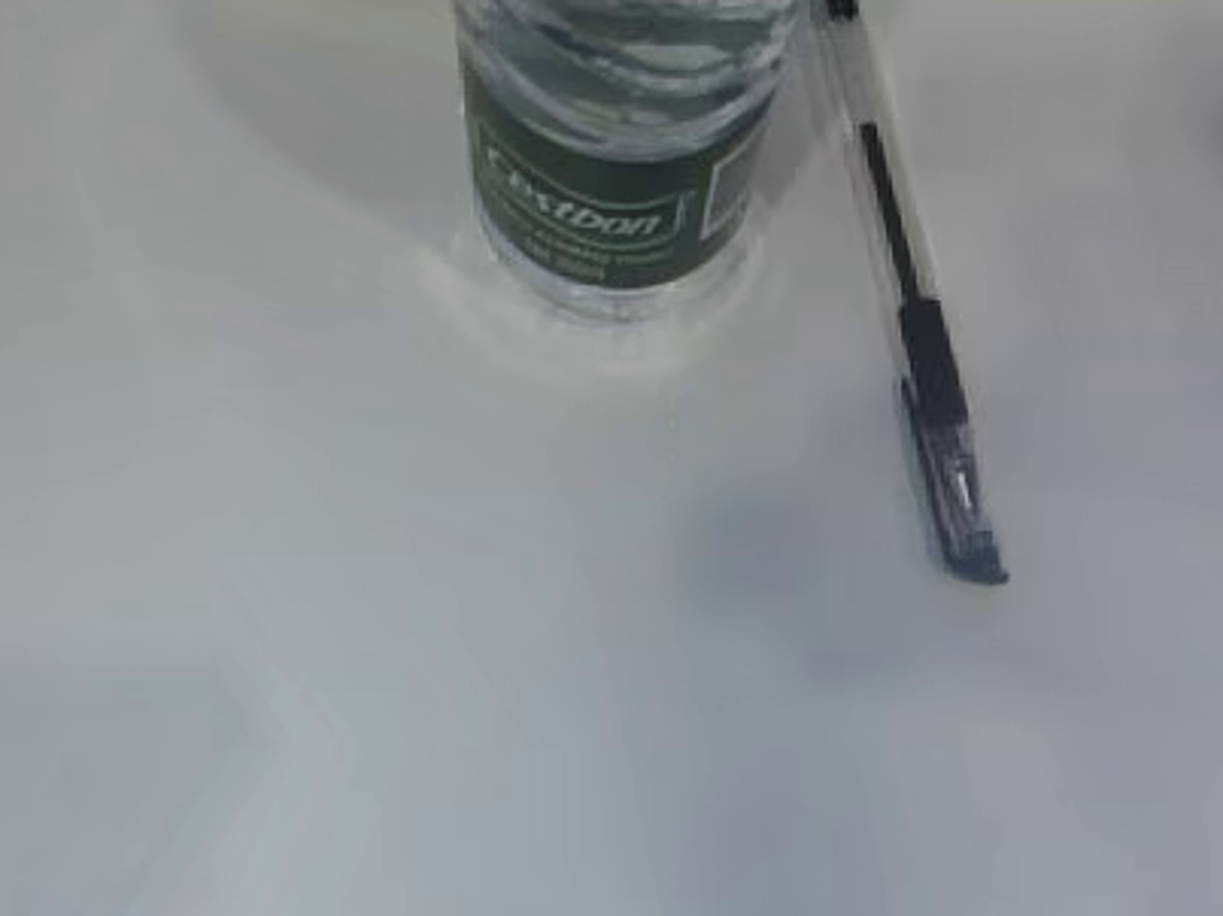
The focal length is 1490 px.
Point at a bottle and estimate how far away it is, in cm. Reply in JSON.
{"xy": [617, 86], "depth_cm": 24.5}
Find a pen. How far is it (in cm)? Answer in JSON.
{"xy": [933, 389], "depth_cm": 34.1}
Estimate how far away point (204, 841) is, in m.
0.305
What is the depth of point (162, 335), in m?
0.324
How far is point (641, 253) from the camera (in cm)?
29.8
